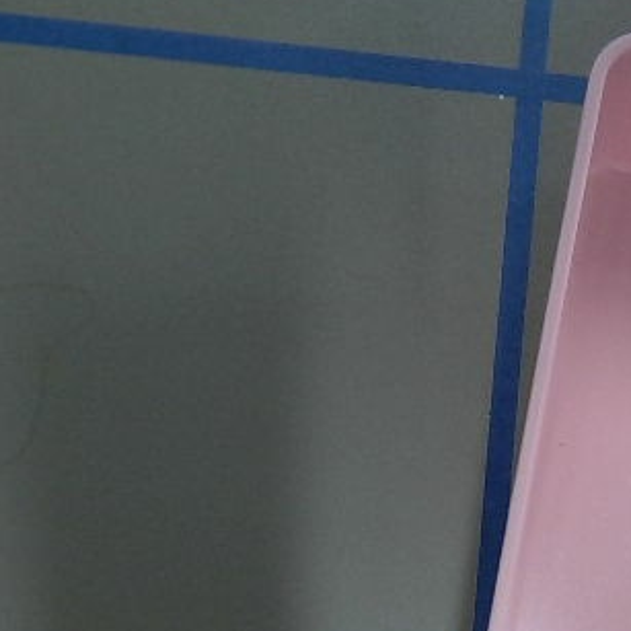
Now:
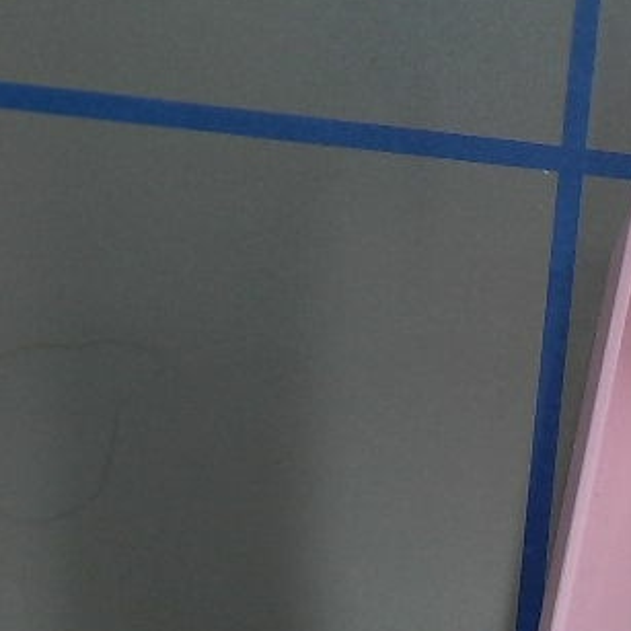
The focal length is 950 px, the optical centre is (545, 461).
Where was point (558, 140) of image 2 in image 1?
[515, 64]
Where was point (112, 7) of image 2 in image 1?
out of view
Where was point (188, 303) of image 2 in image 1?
[118, 241]
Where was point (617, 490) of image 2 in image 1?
[582, 439]
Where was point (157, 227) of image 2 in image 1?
[83, 160]
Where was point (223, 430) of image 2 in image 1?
[159, 378]
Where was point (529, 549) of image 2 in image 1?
[489, 504]
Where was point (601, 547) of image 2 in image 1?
[566, 501]
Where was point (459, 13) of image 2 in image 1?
out of view
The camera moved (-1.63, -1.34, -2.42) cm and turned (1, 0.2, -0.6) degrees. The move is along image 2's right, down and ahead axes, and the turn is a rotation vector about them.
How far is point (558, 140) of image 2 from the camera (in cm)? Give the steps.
In image 1: (515, 64)
Lens distortion: small
Corrected for the turn = (515, 64) rotated by (-1, -0.2, 0.6) degrees = (516, 83)
Parallax in y = 83 - 140 = -57 px
Pixels from centre = 83 - 461 = -378 px
Depth = (focal length * move down - pixels from centre * move ahead) / parallax = (950 * (-1.34) - (-378) * (-2.42)) / (-57) = (-1273 - 914.76) / (-57) = -2187.76 / (-57) = 38.4 cm
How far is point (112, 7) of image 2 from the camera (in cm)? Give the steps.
In image 1: out of view, so can't triangulate
Depth ≈ 36.3 cm
